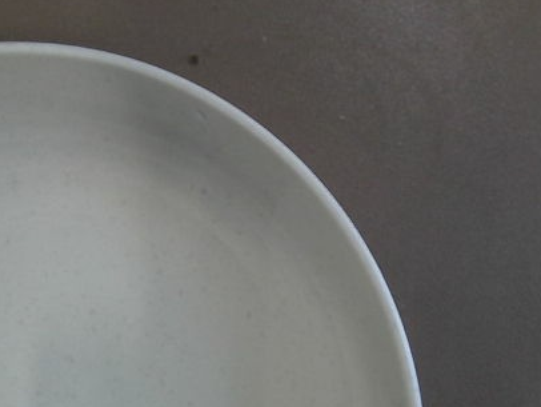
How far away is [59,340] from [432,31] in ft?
0.452

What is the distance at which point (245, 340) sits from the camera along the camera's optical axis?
0.165 m

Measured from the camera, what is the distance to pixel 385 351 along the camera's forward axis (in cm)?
14.4

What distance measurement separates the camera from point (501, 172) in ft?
0.568

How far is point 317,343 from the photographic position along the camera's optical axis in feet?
0.516

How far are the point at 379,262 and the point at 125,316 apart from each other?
0.072 metres

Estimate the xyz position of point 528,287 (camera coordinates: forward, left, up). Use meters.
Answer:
(0.168, -0.071, -0.023)

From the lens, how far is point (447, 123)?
176 mm

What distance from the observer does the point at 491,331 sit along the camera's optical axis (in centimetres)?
16.6

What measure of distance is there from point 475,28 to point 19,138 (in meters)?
0.133

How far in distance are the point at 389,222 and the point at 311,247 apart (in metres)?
0.028

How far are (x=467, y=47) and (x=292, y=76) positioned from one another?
51mm

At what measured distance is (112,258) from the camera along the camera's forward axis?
174 millimetres

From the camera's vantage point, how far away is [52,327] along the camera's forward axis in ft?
0.562

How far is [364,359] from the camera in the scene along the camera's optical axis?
5.85 inches

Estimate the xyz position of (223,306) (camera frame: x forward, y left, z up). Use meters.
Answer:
(0.168, 0.013, -0.028)

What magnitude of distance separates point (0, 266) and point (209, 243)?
6.0 centimetres

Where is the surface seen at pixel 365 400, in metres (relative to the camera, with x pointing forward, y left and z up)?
(0.148, -0.023, -0.048)
